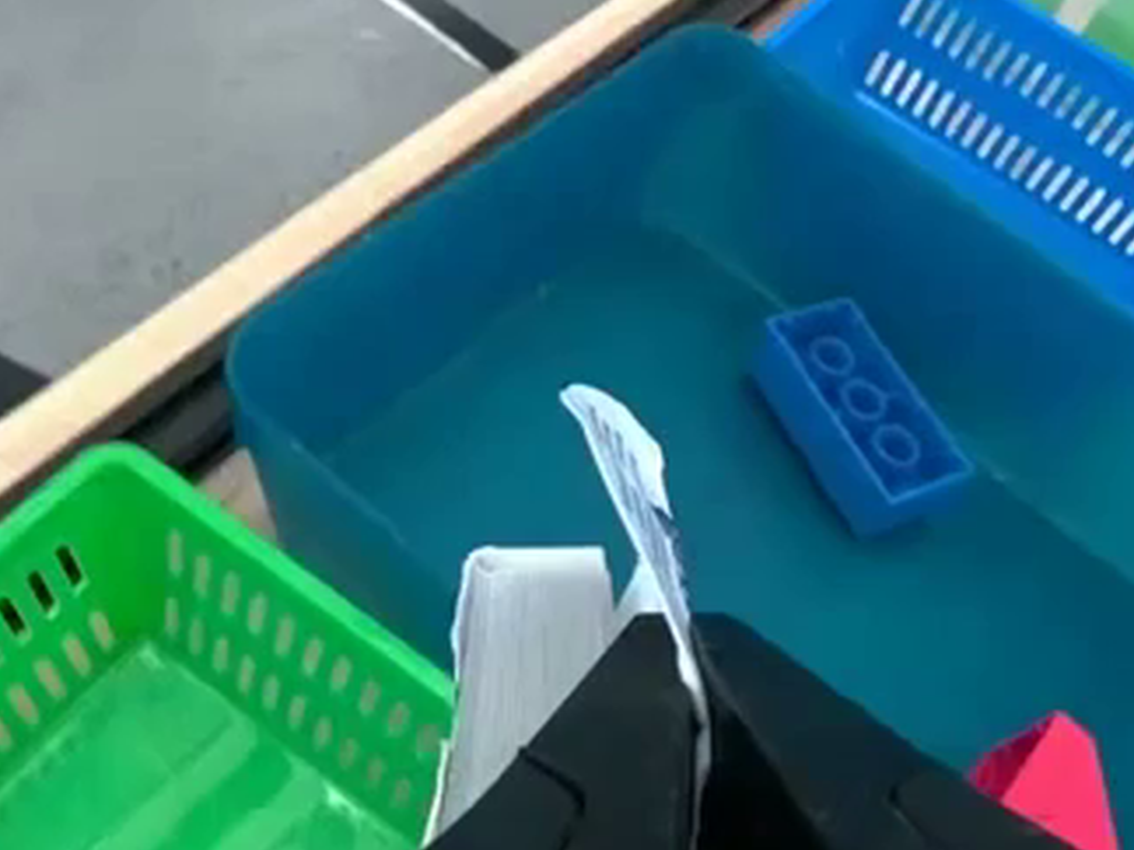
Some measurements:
> Tell me if the blue brick at pixel (890, 470) is wider than 0.7 in. Answer yes or no.
Yes
> What is the longest measurement of the blue brick at pixel (890, 470)?
2.7 in
> Of the blue brick at pixel (890, 470) and the green basket at pixel (120, 718), which sits deeper in the scene?
The blue brick
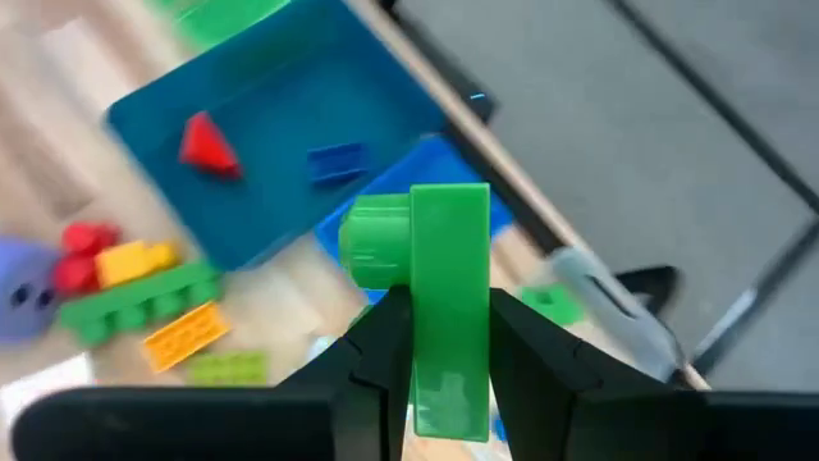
> Tell me if the long green brick at pixel (155, 299) is wider than 2.4 in. Answer yes or no.
No
> Of the long green brick at pixel (155, 299) and the blue tray at pixel (302, 87), which sits deeper in the scene?
The blue tray
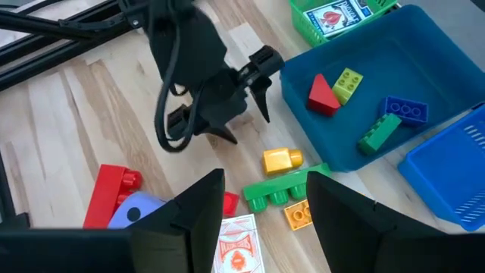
> Of the green brick at pixel (386, 124) and the blue tray at pixel (414, 67), which sits deeper in the scene?
The blue tray
